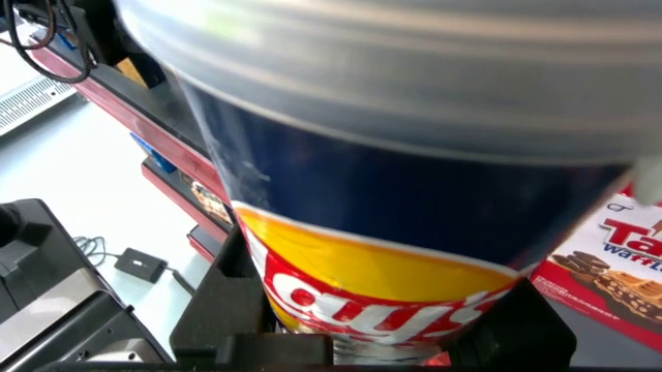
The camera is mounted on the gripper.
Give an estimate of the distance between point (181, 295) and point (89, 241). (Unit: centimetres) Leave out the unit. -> 63.0
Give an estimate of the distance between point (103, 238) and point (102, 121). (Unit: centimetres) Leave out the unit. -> 90.1
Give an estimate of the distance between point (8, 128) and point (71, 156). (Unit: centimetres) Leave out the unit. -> 52.4
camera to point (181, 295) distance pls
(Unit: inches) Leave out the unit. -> 52.3
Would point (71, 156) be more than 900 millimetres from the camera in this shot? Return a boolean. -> true
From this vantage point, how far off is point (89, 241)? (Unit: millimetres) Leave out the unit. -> 1581
